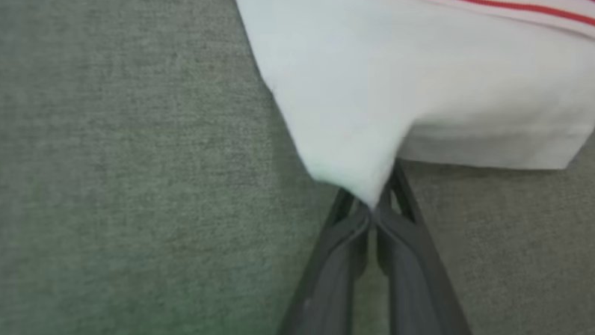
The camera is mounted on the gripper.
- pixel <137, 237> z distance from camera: 9.4 cm
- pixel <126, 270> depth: 9.2 cm
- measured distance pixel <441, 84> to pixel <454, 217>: 4.3 cm
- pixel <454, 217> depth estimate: 11.0 cm
